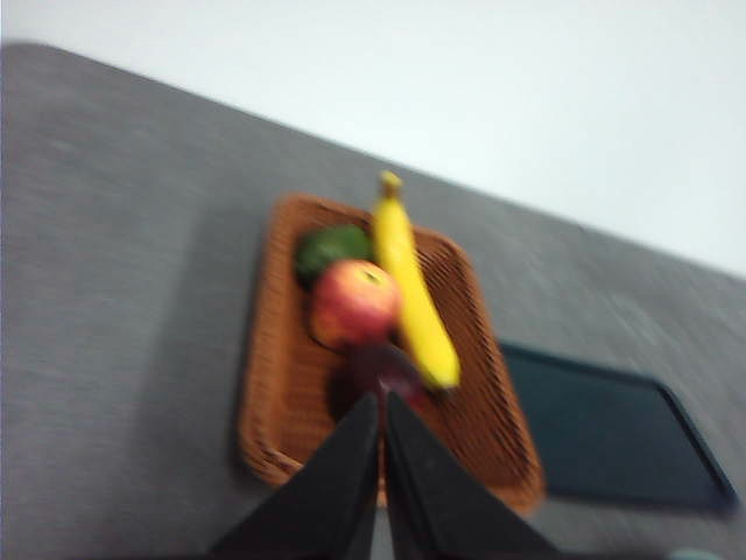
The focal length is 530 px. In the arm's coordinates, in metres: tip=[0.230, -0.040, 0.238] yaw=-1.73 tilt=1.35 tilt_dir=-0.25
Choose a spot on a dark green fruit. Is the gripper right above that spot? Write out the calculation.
Dark green fruit: at (332, 247)
Where the gripper would land: below the picture
Error right in the picture ≈ 0.009 m
Error up in the picture ≈ 0.296 m
Picture right, in the arm's axes = (cos(yaw), sin(yaw)) = (cos(-1.73), sin(-1.73)) = (-0.159, -0.987)
Picture up, in the arm's axes = (-sin(yaw), cos(yaw)) = (0.987, -0.159)
Move = error right × picture right + error up × picture up = 0.009 × (-0.159, -0.987) + 0.296 × (0.987, -0.159) = (0.291, -0.056) m
Target = tip + move = (0.230, -0.040) + (0.291, -0.056) = (0.521, -0.096) m
Length of the move = √(0.291² + (-0.056)²) = 0.296 m
Lined up (within 0.02 m)? 0.296 ≥ 0.02, so no
